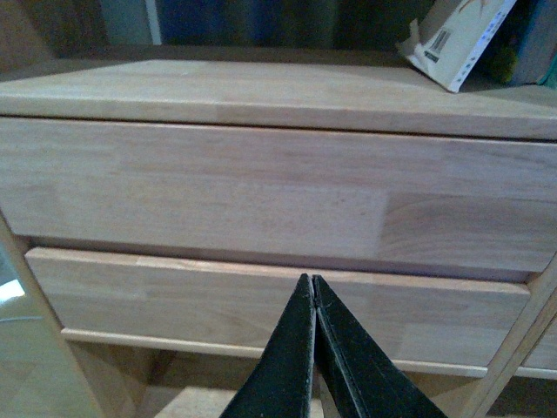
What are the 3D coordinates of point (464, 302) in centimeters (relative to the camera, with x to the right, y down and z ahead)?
(19.8, 9.4, 36.6)

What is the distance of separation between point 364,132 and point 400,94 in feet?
0.209

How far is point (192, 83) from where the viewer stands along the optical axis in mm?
329

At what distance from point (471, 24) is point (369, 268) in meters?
0.245

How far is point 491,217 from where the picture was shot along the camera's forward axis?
1.005 feet

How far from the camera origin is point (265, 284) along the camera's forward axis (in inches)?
14.77

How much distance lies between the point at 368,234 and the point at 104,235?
0.269 m

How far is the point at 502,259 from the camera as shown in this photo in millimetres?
332

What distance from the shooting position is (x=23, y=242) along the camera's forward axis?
0.385 metres

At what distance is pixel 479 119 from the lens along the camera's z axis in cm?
26.2

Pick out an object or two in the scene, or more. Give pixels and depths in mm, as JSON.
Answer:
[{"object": "teal book", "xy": [531, 48], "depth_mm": 325}]

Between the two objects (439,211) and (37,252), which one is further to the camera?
(37,252)

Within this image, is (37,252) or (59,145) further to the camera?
(37,252)

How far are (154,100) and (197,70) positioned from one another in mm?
122

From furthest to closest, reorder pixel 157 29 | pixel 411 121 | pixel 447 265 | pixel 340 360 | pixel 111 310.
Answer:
pixel 157 29 → pixel 111 310 → pixel 447 265 → pixel 411 121 → pixel 340 360

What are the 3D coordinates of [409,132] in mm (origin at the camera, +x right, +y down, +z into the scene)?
(106, -65, 279)

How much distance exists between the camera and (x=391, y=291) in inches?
14.38

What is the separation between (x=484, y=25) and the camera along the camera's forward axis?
0.286 metres
